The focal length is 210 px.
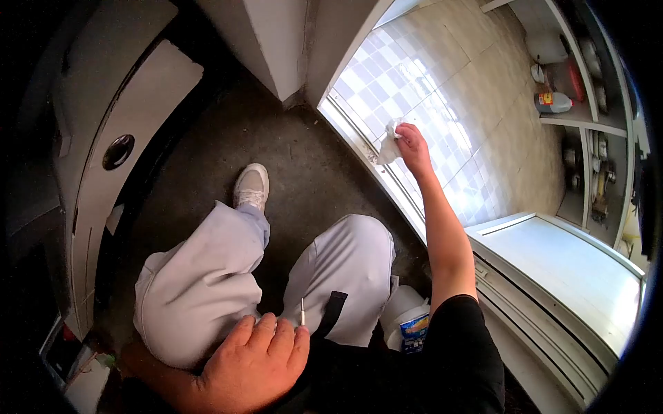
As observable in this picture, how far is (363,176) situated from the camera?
65.3 centimetres

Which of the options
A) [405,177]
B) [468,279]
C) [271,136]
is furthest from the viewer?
[405,177]

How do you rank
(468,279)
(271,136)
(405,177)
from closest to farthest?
1. (468,279)
2. (271,136)
3. (405,177)

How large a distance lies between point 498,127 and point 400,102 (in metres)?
0.540

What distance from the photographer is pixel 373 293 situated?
1.185 ft

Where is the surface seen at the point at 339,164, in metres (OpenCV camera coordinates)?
(0.027, -0.126, 0.626)

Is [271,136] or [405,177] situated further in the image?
[405,177]

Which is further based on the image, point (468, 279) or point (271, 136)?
point (271, 136)

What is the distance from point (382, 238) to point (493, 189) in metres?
0.750

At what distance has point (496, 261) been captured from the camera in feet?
1.672

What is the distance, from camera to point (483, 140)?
681mm

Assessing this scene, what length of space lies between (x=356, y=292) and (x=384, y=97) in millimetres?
556

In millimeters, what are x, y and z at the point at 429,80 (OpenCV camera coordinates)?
(347, -445, 590)

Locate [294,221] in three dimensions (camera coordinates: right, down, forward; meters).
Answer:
(-0.109, 0.045, 0.649)

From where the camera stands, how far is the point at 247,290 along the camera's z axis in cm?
25.3

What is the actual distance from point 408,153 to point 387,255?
231mm

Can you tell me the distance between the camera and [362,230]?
0.386 m

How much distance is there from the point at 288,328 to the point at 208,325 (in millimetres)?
95

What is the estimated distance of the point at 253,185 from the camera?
55.5cm

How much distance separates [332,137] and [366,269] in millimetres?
404

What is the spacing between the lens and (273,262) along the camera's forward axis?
2.217 feet

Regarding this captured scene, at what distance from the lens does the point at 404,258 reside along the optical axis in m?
0.730

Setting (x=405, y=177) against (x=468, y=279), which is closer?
(x=468, y=279)
